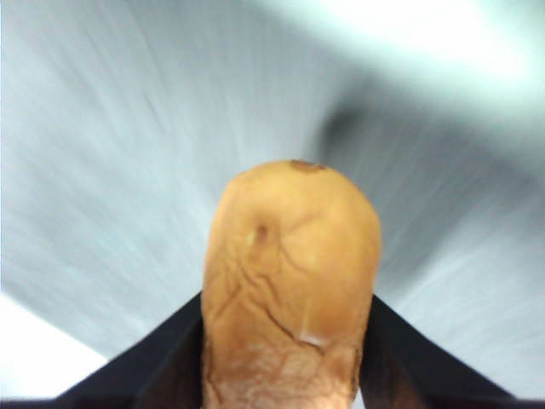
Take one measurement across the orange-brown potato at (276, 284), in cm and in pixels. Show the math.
Physical size ≈ 4.1 cm
Opposite edges: (203, 284), (373, 284)
Apparent size = 373 - 203 = 170 px
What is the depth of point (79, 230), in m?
0.20
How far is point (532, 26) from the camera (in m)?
0.12
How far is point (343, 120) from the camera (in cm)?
15.0
